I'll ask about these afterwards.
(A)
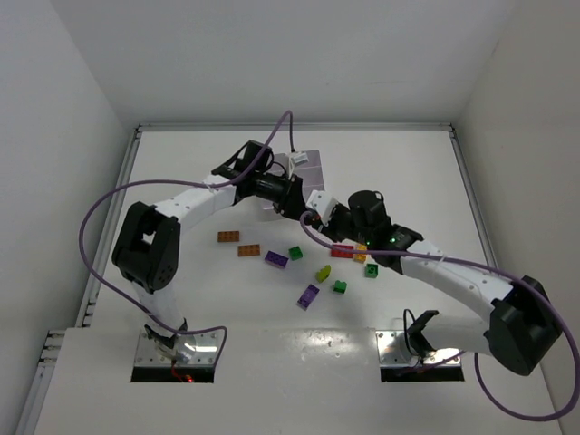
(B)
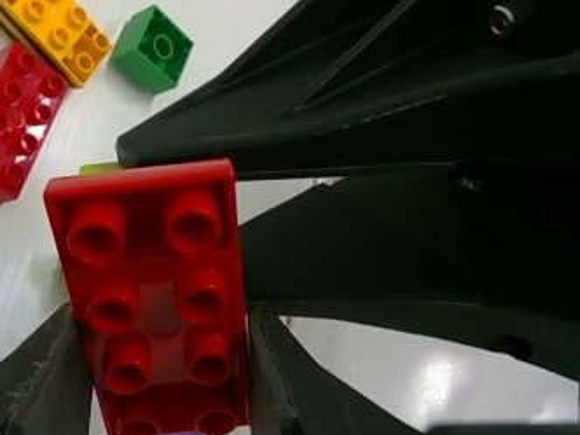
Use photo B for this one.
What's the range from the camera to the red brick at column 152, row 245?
12.2 centimeters
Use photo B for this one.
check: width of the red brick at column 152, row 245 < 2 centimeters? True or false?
False
